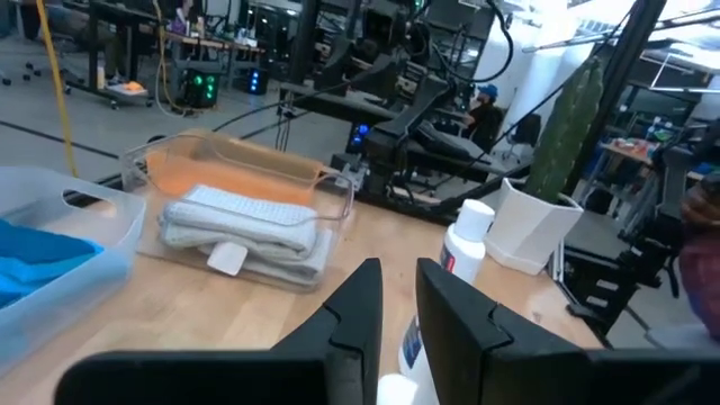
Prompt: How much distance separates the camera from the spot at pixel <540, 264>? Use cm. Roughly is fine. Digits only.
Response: 65

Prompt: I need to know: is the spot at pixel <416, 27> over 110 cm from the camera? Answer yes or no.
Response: No

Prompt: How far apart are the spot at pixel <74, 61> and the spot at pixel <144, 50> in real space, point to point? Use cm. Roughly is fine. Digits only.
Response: 73

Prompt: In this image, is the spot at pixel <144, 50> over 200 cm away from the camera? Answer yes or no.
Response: Yes

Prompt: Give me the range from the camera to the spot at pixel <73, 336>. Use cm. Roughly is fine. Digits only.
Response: 29

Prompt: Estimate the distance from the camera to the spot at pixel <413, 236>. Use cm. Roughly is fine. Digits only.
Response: 67

